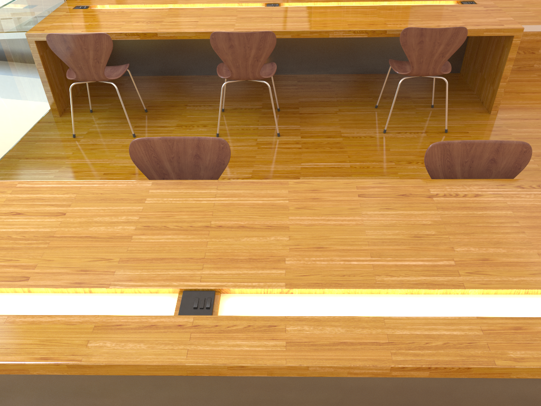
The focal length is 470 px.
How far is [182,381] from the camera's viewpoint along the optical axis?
46.7 inches

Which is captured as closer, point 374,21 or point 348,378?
point 348,378

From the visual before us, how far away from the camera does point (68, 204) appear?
5.29 ft

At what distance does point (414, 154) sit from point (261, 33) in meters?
1.19

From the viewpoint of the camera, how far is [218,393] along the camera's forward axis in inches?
48.0

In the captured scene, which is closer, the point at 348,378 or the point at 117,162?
the point at 348,378

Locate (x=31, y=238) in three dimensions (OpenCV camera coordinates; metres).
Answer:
(-0.75, 0.11, 1.48)

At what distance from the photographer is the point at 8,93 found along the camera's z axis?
3004 millimetres

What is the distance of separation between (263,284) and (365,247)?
34 centimetres

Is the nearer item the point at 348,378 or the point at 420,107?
the point at 348,378

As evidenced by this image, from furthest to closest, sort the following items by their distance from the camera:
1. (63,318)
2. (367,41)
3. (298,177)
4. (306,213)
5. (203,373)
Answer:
(367,41), (298,177), (306,213), (63,318), (203,373)

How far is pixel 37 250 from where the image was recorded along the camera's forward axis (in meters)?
1.44

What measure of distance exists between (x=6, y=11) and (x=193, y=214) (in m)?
2.33

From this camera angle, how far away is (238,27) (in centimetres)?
304

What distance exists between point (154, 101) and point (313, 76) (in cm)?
131

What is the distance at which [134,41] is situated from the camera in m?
3.78

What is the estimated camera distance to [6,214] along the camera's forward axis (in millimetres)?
1575

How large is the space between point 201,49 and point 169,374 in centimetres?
315

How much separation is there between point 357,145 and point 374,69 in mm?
1163

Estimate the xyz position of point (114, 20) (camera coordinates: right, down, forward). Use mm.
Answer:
(-1061, -1241, 3195)

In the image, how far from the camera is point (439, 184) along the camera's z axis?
167 centimetres

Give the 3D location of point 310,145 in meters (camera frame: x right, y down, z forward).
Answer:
(0.26, -0.37, 3.03)

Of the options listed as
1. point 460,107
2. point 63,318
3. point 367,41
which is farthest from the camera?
point 367,41
